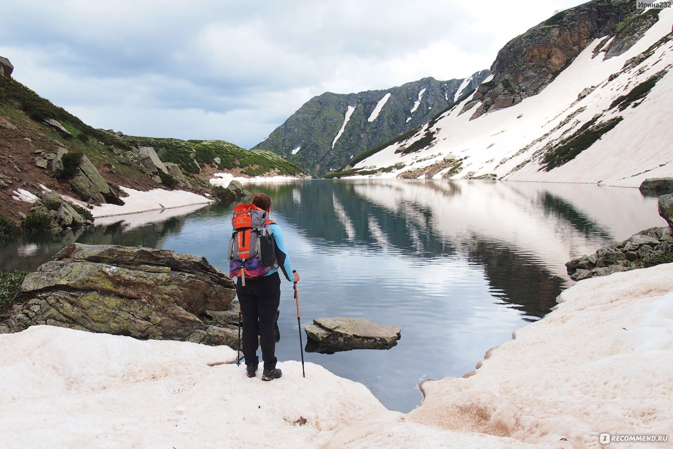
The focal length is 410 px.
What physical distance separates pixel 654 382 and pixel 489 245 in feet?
69.4

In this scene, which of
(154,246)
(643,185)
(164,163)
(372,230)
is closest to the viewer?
(154,246)

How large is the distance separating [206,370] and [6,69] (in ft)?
220

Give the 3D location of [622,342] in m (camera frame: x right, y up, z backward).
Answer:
(6.14, -2.53, -8.79)

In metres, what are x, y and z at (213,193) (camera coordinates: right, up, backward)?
(-21.17, 5.36, -70.19)

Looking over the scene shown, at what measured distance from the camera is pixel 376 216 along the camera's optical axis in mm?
45344

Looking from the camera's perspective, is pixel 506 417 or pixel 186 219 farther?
pixel 186 219

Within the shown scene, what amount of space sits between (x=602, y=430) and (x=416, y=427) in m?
2.48

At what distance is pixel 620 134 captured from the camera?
7456 cm

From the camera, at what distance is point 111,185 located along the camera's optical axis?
4672 cm

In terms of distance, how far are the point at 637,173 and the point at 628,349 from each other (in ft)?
227

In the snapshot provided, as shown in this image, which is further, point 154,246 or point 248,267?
point 154,246

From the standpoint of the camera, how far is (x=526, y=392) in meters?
8.23

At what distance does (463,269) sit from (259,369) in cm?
1510

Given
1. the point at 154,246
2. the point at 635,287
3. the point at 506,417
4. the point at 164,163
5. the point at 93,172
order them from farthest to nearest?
the point at 164,163
the point at 93,172
the point at 154,246
the point at 635,287
the point at 506,417

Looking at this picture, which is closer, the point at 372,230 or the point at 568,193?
the point at 372,230

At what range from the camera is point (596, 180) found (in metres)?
73.3

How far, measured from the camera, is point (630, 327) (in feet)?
30.7

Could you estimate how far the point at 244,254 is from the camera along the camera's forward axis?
7.95m

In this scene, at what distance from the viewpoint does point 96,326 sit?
11.0 meters

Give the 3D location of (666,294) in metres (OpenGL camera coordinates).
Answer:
(8.12, -1.72, -10.06)

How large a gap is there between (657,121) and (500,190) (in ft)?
90.1

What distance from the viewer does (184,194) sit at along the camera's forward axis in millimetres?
61719
